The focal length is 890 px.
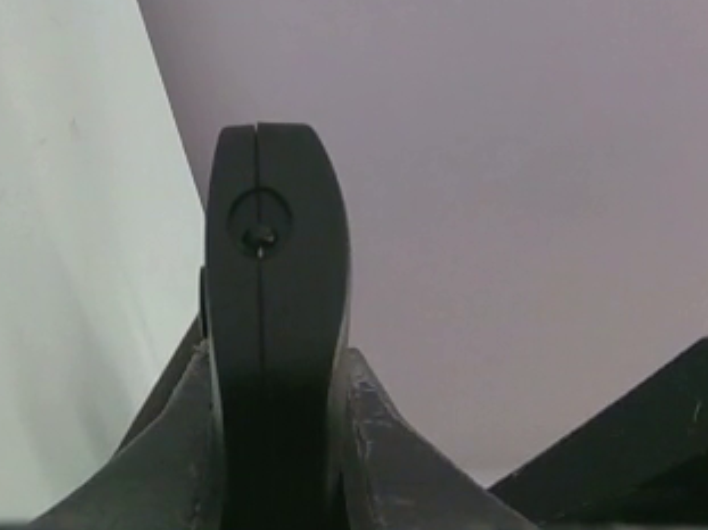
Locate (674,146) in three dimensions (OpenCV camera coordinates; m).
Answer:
(0.255, -0.095, 0.720)

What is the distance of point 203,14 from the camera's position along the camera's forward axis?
0.716 meters

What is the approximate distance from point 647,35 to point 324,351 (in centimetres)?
66.5

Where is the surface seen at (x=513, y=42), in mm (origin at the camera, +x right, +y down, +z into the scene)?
(124, -175, 699)

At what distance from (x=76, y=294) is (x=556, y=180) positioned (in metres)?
0.418

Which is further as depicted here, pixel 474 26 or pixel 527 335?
pixel 527 335

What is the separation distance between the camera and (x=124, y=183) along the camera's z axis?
1.889ft

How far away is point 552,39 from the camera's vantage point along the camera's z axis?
0.695 meters

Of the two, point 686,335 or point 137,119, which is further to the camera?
point 686,335

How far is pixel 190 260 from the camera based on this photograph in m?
0.670

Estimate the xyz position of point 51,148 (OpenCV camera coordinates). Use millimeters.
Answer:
(-171, -66, 490)

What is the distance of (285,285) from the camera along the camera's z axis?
0.088 m

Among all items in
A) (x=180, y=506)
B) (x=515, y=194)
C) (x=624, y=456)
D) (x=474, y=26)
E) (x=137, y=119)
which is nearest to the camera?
(x=180, y=506)

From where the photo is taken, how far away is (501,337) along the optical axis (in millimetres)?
814

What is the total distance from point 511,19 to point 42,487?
0.484 meters

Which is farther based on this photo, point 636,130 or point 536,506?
point 636,130

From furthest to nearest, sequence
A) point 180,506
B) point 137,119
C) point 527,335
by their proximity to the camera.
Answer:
point 527,335 > point 137,119 > point 180,506

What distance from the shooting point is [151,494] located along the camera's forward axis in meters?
0.088

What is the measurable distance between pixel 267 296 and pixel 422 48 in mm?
650

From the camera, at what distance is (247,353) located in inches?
3.44

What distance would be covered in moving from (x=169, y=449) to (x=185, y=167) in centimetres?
61.4

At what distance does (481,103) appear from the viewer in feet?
2.371

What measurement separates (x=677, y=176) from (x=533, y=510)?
0.584 meters
